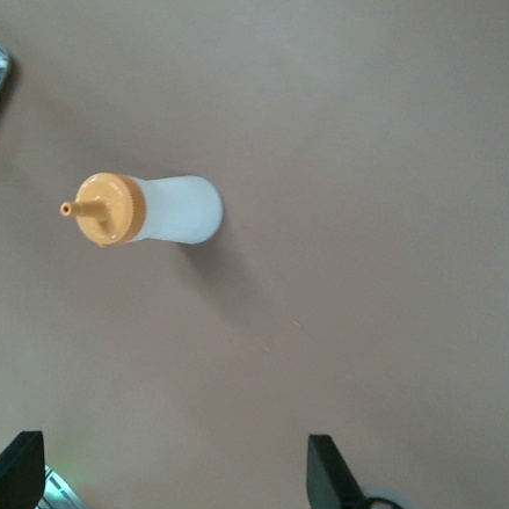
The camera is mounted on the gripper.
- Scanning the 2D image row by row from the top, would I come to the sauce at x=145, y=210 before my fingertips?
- Yes
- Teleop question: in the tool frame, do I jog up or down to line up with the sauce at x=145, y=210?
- Up
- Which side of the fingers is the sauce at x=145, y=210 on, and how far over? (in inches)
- Left 1.4 inches
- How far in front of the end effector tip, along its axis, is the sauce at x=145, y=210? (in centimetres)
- ~19.0 centimetres
